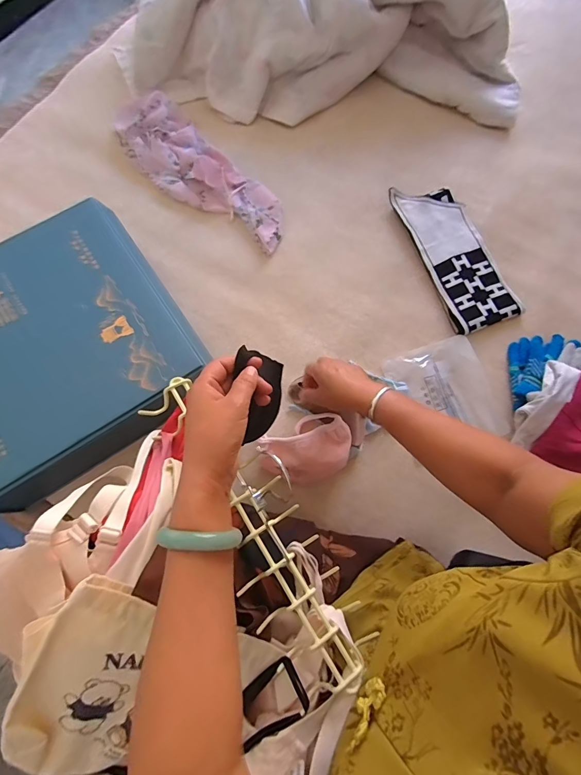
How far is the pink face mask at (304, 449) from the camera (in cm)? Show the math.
Opposite edges: (257, 449), (351, 449)
Real size ~ 14.0 cm
Apparent size = 351 - 257 = 94 px
Focal length ~ 370 px
Distance = focal length * real size / apparent size = 370 * 14.0 / 94 = 55.1 cm
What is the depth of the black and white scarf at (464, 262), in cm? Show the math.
Opposite edges: (394, 188), (469, 334)
Real size ~ 29.9 cm
Apparent size = sqrt((469 - 394)**2 + (334 - 188)**2) = 164 px
Distance = focal length * real size / apparent size = 370 * 29.9 / 164 = 67.5 cm
